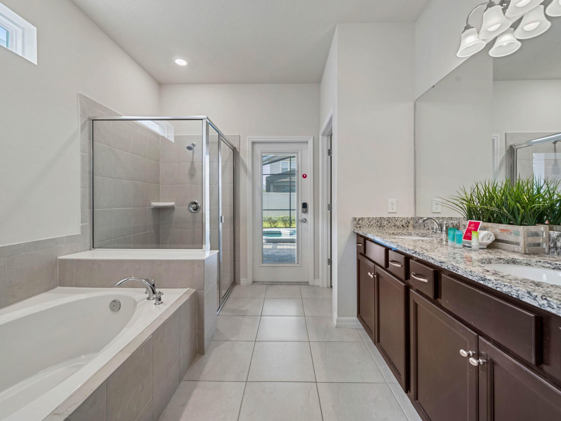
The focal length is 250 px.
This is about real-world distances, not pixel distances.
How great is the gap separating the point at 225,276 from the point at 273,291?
64 cm

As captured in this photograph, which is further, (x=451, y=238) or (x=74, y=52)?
(x=74, y=52)

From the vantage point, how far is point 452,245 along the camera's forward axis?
133cm

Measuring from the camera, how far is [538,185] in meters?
1.15

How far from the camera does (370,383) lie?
152 cm

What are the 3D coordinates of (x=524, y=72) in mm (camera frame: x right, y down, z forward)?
(1195, -677, 1214)

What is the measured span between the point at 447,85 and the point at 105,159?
9.01 feet

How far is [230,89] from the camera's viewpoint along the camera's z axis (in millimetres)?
3182

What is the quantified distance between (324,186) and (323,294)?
4.26ft

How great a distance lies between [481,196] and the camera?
1.44 m

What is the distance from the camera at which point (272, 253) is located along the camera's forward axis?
132 inches

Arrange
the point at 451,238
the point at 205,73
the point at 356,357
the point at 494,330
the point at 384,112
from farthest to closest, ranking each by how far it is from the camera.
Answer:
the point at 205,73 → the point at 384,112 → the point at 356,357 → the point at 451,238 → the point at 494,330

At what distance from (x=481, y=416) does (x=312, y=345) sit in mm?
1281

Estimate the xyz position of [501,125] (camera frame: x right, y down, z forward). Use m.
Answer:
(1.17, -0.45, 1.31)

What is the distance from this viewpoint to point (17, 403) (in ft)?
3.83

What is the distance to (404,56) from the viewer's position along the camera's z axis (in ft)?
7.02

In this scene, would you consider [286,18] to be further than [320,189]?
No

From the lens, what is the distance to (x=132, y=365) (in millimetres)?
1028

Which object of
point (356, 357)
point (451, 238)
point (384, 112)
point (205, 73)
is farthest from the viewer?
point (205, 73)

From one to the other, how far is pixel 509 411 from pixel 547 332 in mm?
275

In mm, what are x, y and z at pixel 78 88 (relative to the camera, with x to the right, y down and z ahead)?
(-1571, -948, 1926)

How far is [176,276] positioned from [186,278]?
7 centimetres
